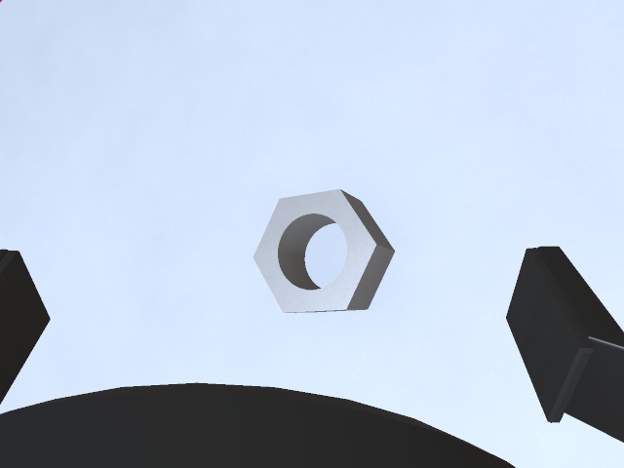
Prompt: lateral offset of point (17, 144) from the gripper fingers? Reply in plain English.
Response: Looks like 5.0 inches to the left.

Prompt: lateral offset of point (507, 326) from the gripper fingers? Reply in plain English.
Response: Looks like 2.3 inches to the right.

Prompt: lateral offset of point (568, 139) from the gripper fingers? Reply in plain English.
Response: Looks like 2.8 inches to the right.

Prompt: Would moving the gripper 0.7 inches in its pointing direction leave it still before the nut at pixel (292, 244)? Write 1 for yes and 0 for no.
Response: 1

Prompt: Would moving the gripper 8 inches in its pointing direction leave it still before point (17, 144)? Write 1 for yes and 0 for no.
Response: 0

